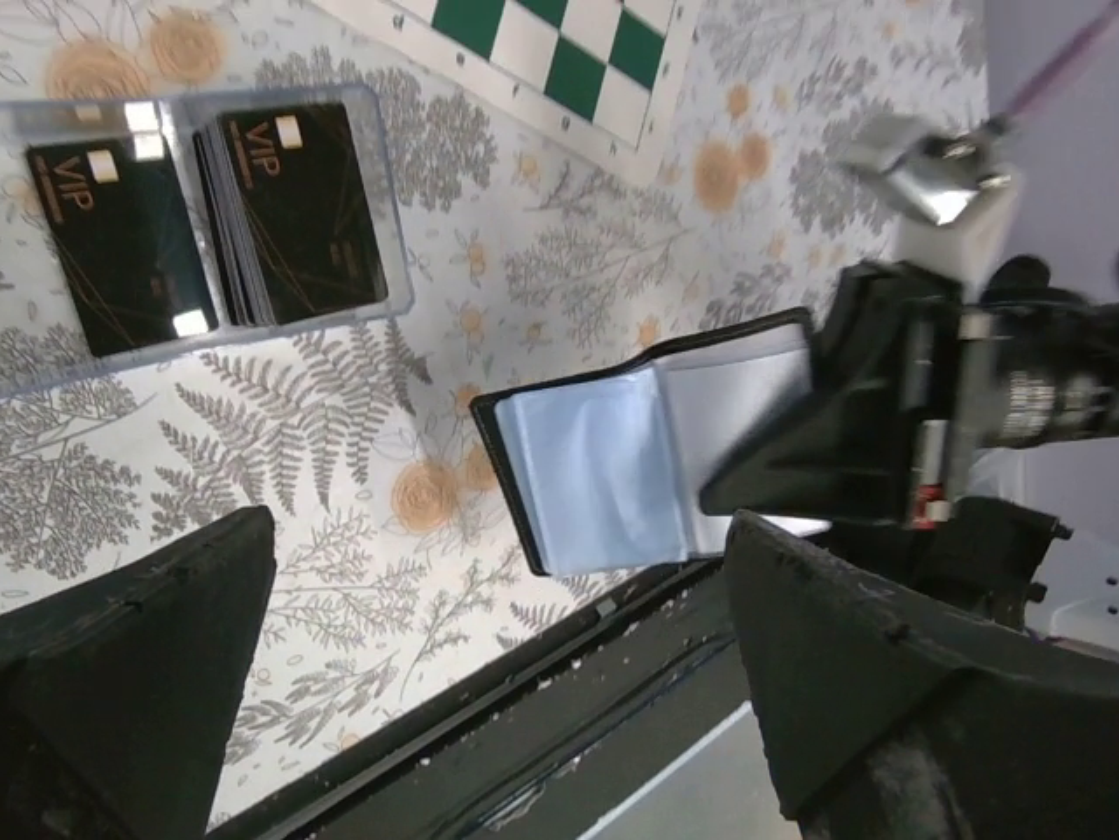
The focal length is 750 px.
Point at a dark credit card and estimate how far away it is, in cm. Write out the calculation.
Pixel: (105, 182)
Opposite edges: (94, 142), (152, 344)
Apparent size = √((152 - 94)² + (344 - 142)²) = 210 px
Real size ≈ 8.4 cm
Distance from the camera = focal length × real size / apparent size = 750 × 8.4 / 210 = 30.0 cm
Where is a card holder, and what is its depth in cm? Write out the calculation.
Pixel: (611, 438)
Opposite edges: (638, 355), (697, 556)
Apparent size = √((697 - 638)² + (556 - 355)²) = 209 px
Real size ≈ 9.7 cm
Distance from the camera = focal length × real size / apparent size = 750 × 9.7 / 209 = 34.8 cm
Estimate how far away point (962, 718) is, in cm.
7.1
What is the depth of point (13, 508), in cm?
30.6
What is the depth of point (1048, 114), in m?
0.666
